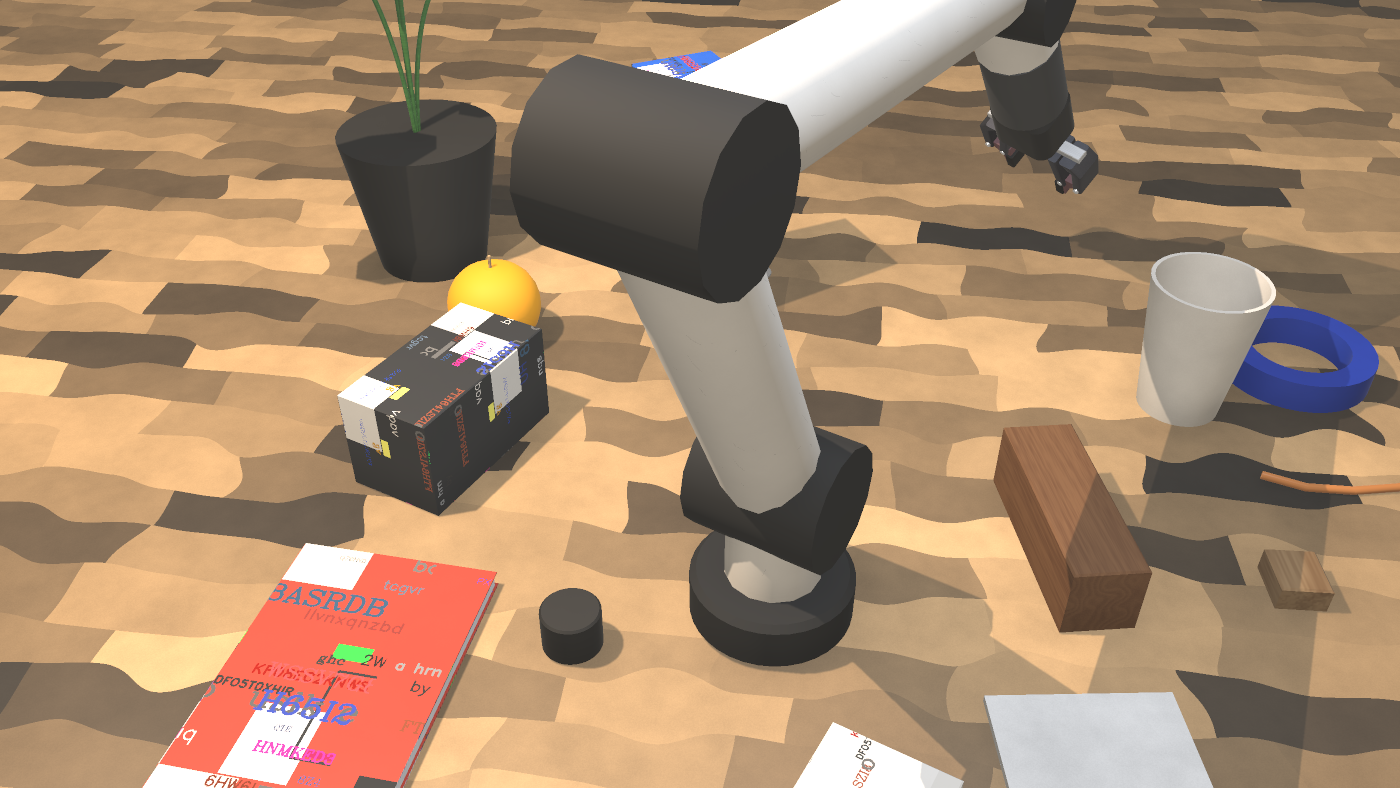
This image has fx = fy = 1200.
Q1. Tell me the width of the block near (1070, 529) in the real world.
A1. 6.3 centimetres.

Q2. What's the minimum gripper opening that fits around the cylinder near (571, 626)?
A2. 3.6 centimetres.

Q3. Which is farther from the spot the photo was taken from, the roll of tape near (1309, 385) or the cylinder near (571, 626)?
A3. The roll of tape.

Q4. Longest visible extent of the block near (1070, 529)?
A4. 14.7 centimetres.

